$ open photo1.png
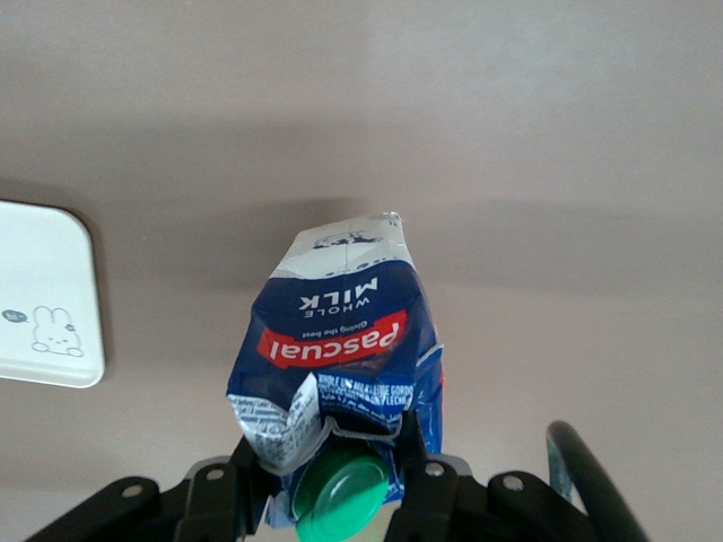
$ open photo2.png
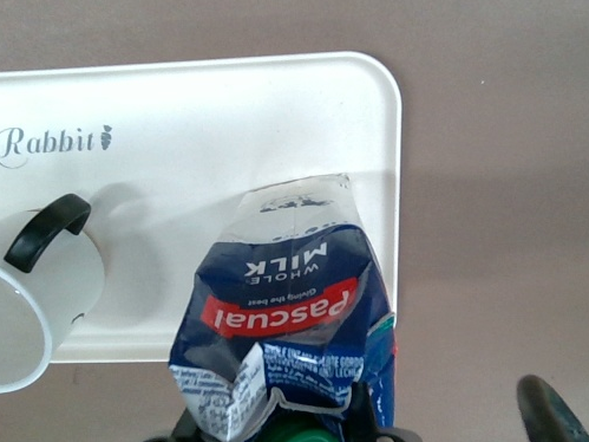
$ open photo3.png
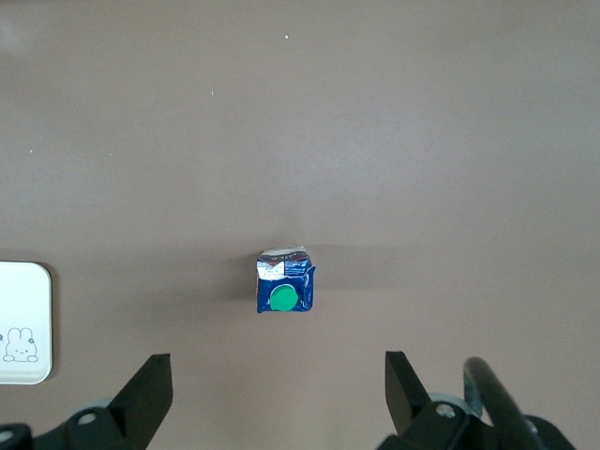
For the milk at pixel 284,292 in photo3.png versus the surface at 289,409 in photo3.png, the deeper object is the surface at 289,409 in photo3.png.
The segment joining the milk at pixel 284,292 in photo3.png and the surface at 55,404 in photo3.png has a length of 0.546 meters.
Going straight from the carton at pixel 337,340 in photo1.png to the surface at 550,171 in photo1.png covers 0.320 meters.
